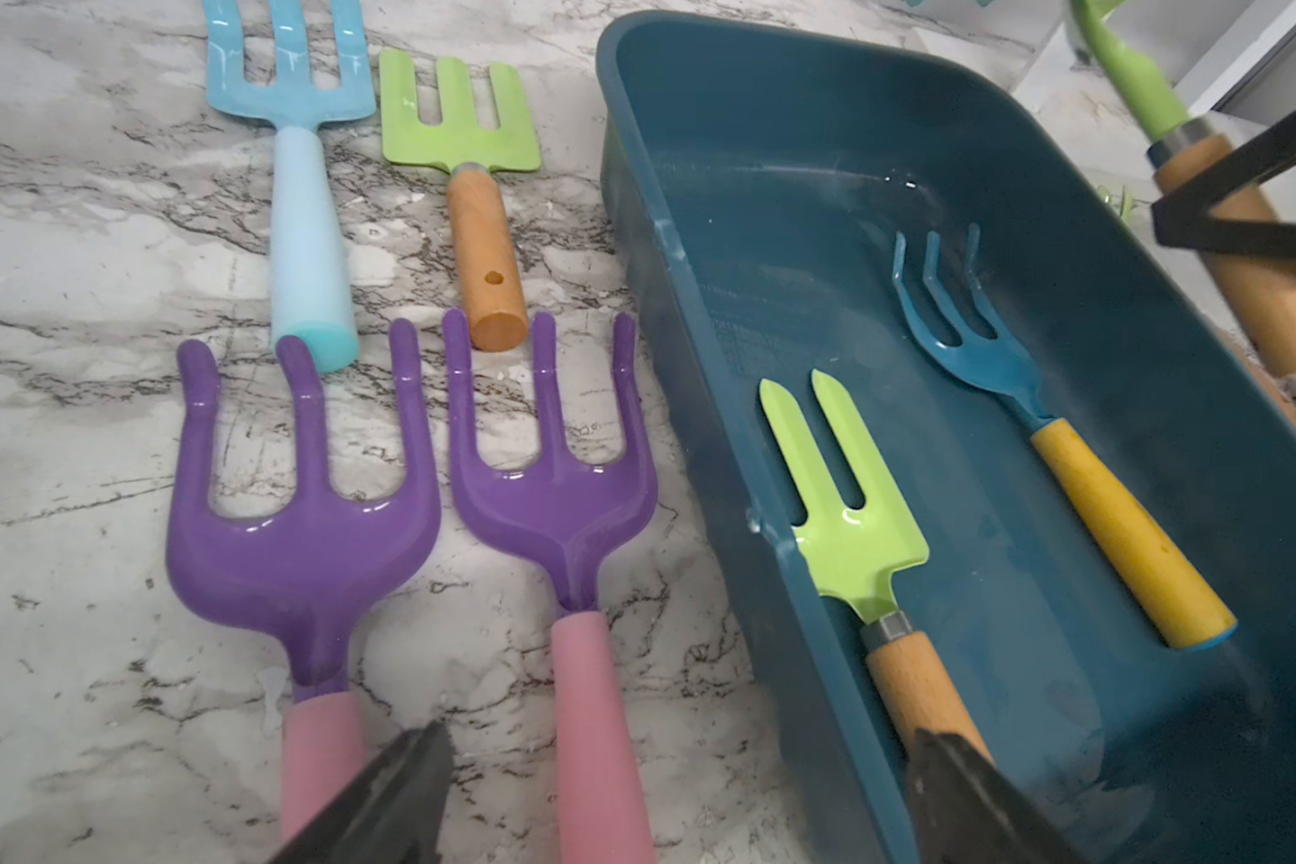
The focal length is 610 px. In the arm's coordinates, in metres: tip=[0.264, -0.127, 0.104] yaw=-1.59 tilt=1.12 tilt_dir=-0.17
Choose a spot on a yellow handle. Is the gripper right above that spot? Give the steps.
Yellow handle: at (1192, 616)
Going straight down, the gripper lands at: (592, 803)
Error right in the image ≈ 0.228 m
Error up in the image ≈ 0.062 m
Image right, in the arm's axes = (cos(yaw), sin(yaw)) = (cos(-1.59), sin(-1.59)) = (-0.019, -1.000)
Image up, in the arm's axes = (-sin(yaw), cos(yaw)) = (1.000, -0.019)
Move = error right × image right + error up × image up = 0.228 × (-0.019, -1.000) + 0.062 × (1.000, -0.019) = (0.058, -0.229) m
Goal = tip + move = (0.264, -0.127) + (0.058, -0.229) = (0.322, -0.356) m
Distance to move = √(0.058² + (-0.229)²) = 0.236 m
Lined up (within 0.02 m)? 0.236 ≥ 0.02, so no
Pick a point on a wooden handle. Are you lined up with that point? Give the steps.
Wooden handle: at (490, 282)
Going straight down, the gripper lands at: (592, 803)
Error right in the image ≈ -0.052 m
Error up in the image ≈ 0.155 m
Image right, in the arm's axes = (cos(yaw), sin(yaw)) = (cos(-1.59), sin(-1.59)) = (-0.019, -1.000)
Image up, in the arm's axes = (-sin(yaw), cos(yaw)) = (1.000, -0.019)
Move = error right × image right + error up × image up = -0.052 × (-0.019, -1.000) + 0.155 × (1.000, -0.019) = (0.156, 0.049) m
Goal = tip + move = (0.264, -0.127) + (0.156, 0.049) = (0.420, -0.078) m
Distance to move = √(0.156² + 0.049²) = 0.164 m
Lined up (within 0.02 m)? 0.164 ≥ 0.02, so no
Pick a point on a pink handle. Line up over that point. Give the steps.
Pink handle: at (598, 777)
Going straight down, the gripper lands at: (592, 803)
Error right in the image ≈ 0.002 m
Error up in the image ≈ 0.006 m
Image right, in the arm's axes = (cos(yaw), sin(yaw)) = (cos(-1.59), sin(-1.59)) = (-0.019, -1.000)
Image up, in the arm's axes = (-sin(yaw), cos(yaw)) = (1.000, -0.019)
Move = error right × image right + error up × image up = 0.002 × (-0.019, -1.000) + 0.006 × (1.000, -0.019) = (0.006, -0.002) m
Goal = tip + move = (0.264, -0.127) + (0.006, -0.002) = (0.270, -0.129) m
Distance to move = √(0.006² + (-0.002)²) = 0.006 m
Already lined up (within 0.02 m)? 0.006 < 0.02, so yes
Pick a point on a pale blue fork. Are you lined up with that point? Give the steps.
Pale blue fork: at (310, 268)
Going straight down, the gripper lands at: (592, 803)
Error right in the image ≈ -0.109 m
Error up in the image ≈ 0.142 m
Image right, in the arm's axes = (cos(yaw), sin(yaw)) = (cos(-1.59), sin(-1.59)) = (-0.019, -1.000)
Image up, in the arm's axes = (-sin(yaw), cos(yaw)) = (1.000, -0.019)
Move = error right × image right + error up × image up = -0.109 × (-0.019, -1.000) + 0.142 × (1.000, -0.019) = (0.144, 0.106) m
Goal = tip + move = (0.264, -0.127) + (0.144, 0.106) = (0.408, -0.021) m
Distance to move = √(0.144² + 0.106²) = 0.179 m
Lined up (within 0.02 m)? 0.179 ≥ 0.02, so no
